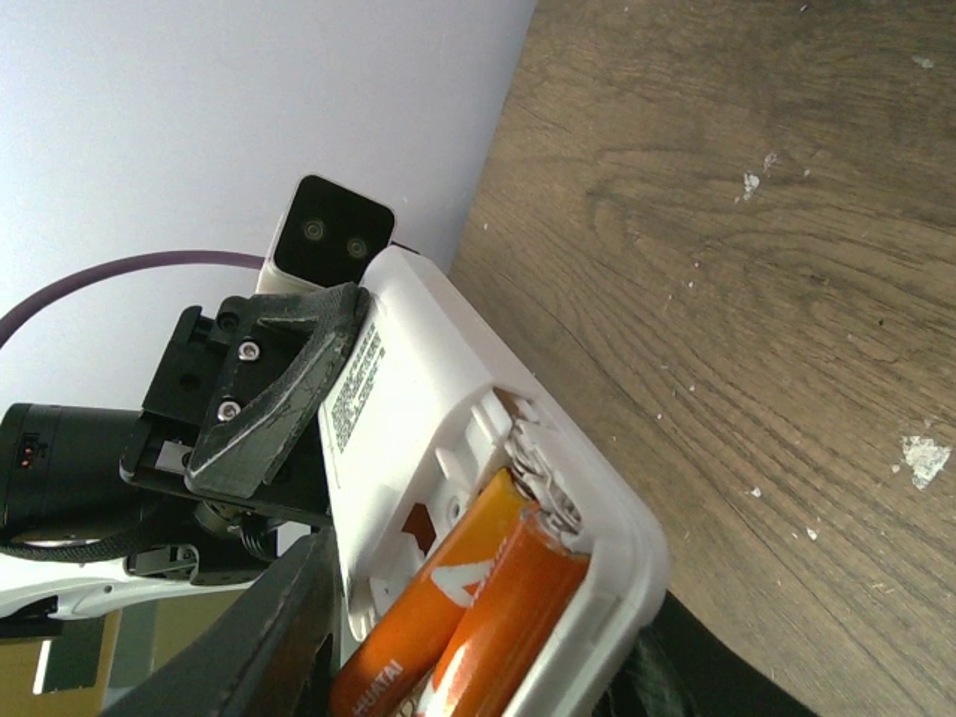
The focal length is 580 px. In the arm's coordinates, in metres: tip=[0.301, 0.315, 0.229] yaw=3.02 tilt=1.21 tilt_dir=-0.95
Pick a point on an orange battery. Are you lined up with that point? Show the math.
Orange battery: at (496, 643)
Going straight down, the gripper lands at: (484, 568)
Offset right in the picture ≈ 0.026 m
Offset up in the picture ≈ -0.008 m
Picture right, in the arm's axes = (cos(yaw), sin(yaw)) = (cos(3.02), sin(3.02)) = (-0.993, 0.121)
Picture up, in the arm's axes = (-sin(yaw), cos(yaw)) = (-0.121, -0.993)
Move = offset right × picture right + offset up × picture up = 0.026 × (-0.993, 0.121) + (-0.008) × (-0.121, -0.993) = (-0.025, 0.011) m
New position = tip + move = (0.301, 0.315) + (-0.025, 0.011) = (0.276, 0.326) m
Distance to move = √((-0.025)² + 0.011²) = 0.027 m
Lined up (within 0.02 m)? 0.027 ≥ 0.02, so no
